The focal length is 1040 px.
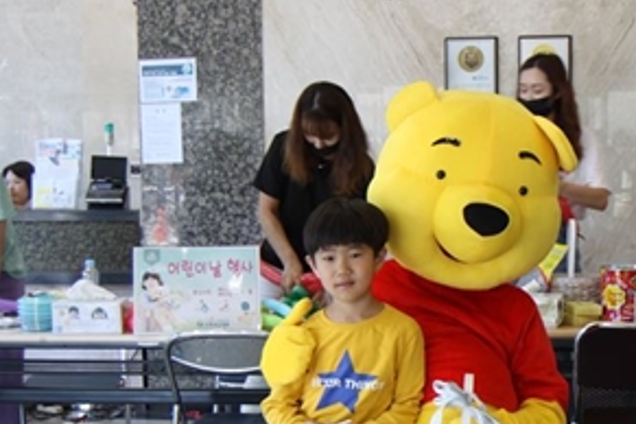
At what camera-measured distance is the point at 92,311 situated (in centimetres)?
391

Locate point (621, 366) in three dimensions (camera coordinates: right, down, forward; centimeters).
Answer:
(102, 52, 341)

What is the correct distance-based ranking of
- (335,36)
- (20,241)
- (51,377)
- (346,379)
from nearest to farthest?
1. (346,379)
2. (51,377)
3. (335,36)
4. (20,241)

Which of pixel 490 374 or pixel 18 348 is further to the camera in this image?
pixel 18 348

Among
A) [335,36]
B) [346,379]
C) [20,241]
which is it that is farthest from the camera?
[20,241]

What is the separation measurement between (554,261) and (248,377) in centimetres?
124

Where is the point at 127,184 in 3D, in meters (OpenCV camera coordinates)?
(-1.20, -0.17, 6.83)

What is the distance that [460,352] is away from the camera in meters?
2.21

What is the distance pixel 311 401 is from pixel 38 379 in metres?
2.95

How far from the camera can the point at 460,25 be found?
17.3 feet

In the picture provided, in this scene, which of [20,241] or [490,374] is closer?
[490,374]

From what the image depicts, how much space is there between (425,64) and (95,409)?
257cm

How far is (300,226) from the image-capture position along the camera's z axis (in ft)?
13.0

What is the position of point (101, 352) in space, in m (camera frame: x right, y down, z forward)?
(-1.17, 0.77, 5.78)

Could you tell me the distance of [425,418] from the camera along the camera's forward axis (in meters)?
2.16

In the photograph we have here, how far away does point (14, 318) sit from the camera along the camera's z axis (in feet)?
13.6

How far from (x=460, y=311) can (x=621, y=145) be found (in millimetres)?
3264

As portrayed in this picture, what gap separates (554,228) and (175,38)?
3557 mm

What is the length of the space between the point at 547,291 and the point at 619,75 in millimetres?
1803

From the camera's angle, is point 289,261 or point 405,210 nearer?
point 405,210

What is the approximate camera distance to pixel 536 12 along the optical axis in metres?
5.23

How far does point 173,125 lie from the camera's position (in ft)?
17.9

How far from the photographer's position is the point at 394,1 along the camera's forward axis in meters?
5.33
